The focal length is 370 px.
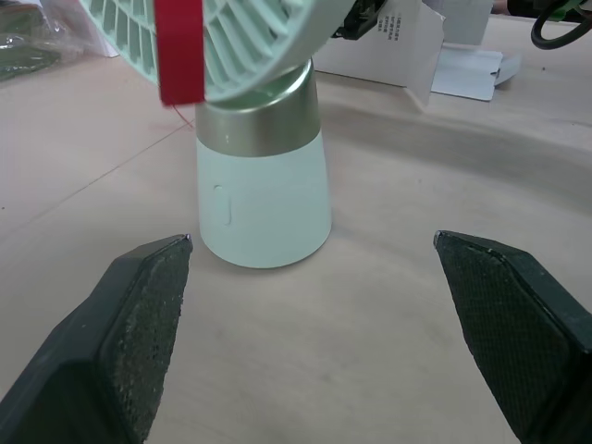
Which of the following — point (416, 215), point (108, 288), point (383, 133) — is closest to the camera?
point (108, 288)

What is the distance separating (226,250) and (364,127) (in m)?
0.216

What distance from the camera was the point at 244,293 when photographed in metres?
0.208

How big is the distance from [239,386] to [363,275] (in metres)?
0.094

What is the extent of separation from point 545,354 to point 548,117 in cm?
38.7

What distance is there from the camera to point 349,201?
10.63 inches

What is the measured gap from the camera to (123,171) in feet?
0.994

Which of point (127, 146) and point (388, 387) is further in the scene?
point (127, 146)

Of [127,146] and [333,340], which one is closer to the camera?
[333,340]

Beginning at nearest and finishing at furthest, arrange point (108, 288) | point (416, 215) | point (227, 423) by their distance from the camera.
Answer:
point (108, 288)
point (227, 423)
point (416, 215)

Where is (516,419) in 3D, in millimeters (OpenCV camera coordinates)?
(42, 38, 68)

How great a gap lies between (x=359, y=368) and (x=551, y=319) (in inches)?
4.77

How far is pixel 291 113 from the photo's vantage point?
17.4cm

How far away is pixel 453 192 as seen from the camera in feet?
0.892

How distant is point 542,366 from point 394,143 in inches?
11.46

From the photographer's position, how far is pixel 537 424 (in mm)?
64

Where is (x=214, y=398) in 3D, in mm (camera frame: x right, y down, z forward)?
(-37, 78, 160)

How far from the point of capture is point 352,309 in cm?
19.6

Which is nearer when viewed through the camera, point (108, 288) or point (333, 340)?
point (108, 288)

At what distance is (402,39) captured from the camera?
1.229 feet

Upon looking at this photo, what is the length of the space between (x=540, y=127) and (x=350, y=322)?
0.298 meters

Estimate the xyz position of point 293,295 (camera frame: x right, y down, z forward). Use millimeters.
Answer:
(-2, 40, 205)

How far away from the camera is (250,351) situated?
0.586ft
